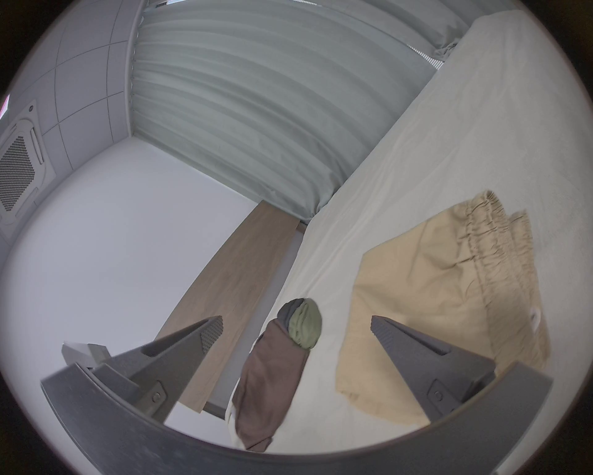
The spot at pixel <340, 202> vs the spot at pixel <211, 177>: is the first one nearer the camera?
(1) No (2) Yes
2
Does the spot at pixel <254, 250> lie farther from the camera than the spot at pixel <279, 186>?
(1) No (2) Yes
1
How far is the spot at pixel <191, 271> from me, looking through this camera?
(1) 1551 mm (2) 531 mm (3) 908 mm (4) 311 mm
3
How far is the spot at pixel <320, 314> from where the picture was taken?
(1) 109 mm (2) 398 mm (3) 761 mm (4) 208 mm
2
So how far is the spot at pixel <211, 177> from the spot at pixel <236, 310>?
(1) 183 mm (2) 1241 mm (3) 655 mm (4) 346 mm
2
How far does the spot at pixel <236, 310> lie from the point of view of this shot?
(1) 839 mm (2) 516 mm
1
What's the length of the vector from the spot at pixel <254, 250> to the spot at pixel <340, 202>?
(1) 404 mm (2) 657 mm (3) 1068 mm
2
